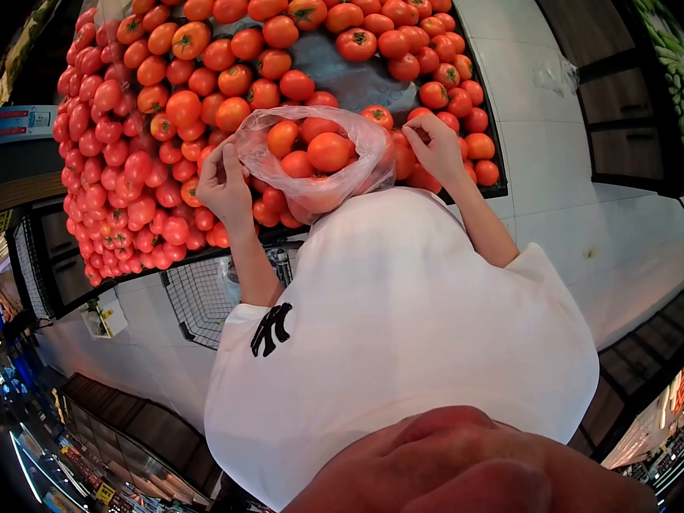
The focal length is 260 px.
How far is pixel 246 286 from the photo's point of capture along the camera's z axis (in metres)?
0.389

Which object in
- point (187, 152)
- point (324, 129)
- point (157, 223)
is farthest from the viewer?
point (157, 223)

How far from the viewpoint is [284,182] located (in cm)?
35.1

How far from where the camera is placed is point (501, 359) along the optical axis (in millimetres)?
171

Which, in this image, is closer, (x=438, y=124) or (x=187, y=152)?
(x=438, y=124)

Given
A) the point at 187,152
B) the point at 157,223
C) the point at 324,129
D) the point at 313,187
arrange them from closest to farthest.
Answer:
the point at 313,187
the point at 324,129
the point at 187,152
the point at 157,223

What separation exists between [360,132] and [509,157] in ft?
4.790

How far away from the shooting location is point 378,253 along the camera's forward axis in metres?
0.300

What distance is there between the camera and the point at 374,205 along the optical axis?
0.388 metres

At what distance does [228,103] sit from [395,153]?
1.014 feet

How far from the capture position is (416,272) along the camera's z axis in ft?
0.865

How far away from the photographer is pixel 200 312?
1194mm

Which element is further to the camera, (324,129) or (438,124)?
(324,129)

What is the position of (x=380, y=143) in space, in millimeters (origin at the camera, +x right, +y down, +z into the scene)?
(54, -163, 352)

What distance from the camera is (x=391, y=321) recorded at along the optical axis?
0.732 feet

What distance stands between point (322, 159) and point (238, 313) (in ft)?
0.933

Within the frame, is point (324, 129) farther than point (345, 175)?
Yes

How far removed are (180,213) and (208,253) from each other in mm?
146

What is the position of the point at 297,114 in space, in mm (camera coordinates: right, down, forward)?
(-74, -232, 384)

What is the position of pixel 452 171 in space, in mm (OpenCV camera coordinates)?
(170, -133, 368)

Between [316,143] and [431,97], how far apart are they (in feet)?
0.831

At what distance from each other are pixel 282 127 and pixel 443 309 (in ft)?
1.256

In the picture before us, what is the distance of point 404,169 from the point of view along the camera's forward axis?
44.8cm
